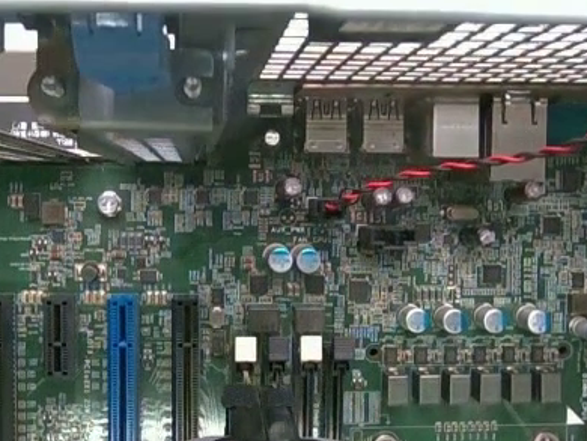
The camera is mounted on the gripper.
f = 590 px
Input: Estimate depth: the motherboard at pixel (194, 267). Measure in inches. Leave out the unit.
Output: 7.8
Input: Judge whether the spot at (310, 279) lies more than 4.2 inches away from the camera. Return a boolean.
Output: True
Input: Checking: how far is the spot at (488, 348) from my camera right now? Measure in inches. Leave out the unit.
Output: 8.4
Input: The motherboard at pixel (194, 267) to the spot at (101, 440), how far? Measure in inches. Leave out the unit.
Output: 2.6
Input: Say the depth of the spot at (101, 440). Measure in inches. Leave out the unit.
Output: 7.7
Input: How far from the camera would you say the spot at (5, 203) is? Measure in inches. Leave out the unit.
Output: 7.3
